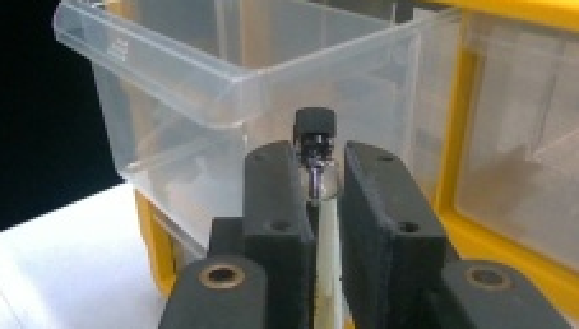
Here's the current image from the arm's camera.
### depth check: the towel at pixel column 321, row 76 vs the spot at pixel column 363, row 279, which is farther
The camera can't see the towel from here.

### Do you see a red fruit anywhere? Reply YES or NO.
NO.

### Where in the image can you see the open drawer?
column 238, row 75

